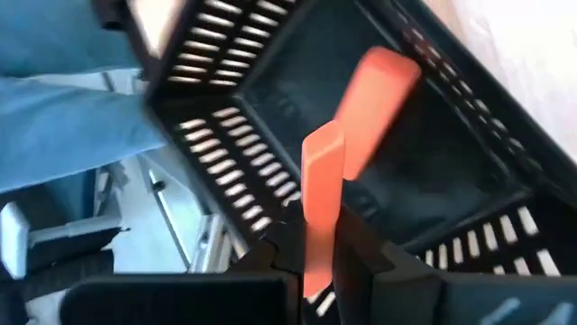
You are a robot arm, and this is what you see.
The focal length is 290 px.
1. Does pixel (x=113, y=247) sit beyond the 95 inches mark from the camera?
(A) No (B) Yes
(A) No
2. Does pixel (x=407, y=174) sit beyond the 3 inches mark from the camera?
(A) No (B) Yes
(B) Yes
3. Does pixel (x=429, y=192) sit beyond the 3.7 inches mark from the camera?
(A) No (B) Yes
(B) Yes
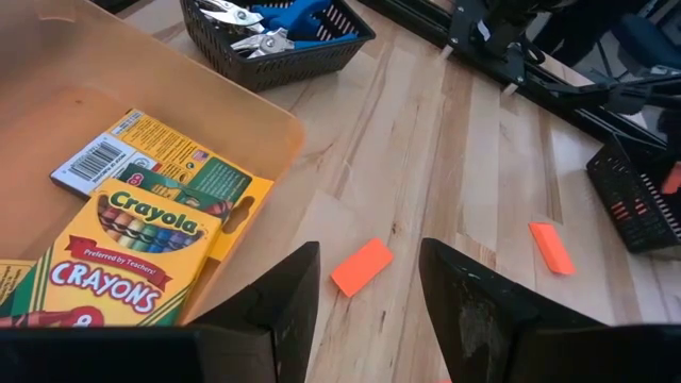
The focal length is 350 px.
4. Does pixel (x=121, y=186) sit beyond the 20 inches mark from the camera?
(A) No (B) Yes
(A) No
5. Does pixel (x=105, y=144) sit beyond the 19 inches mark from the camera?
(A) Yes (B) No
(B) No
6. Does pixel (x=375, y=27) sit beyond the 42 inches mark from the camera?
(A) No (B) Yes
(A) No
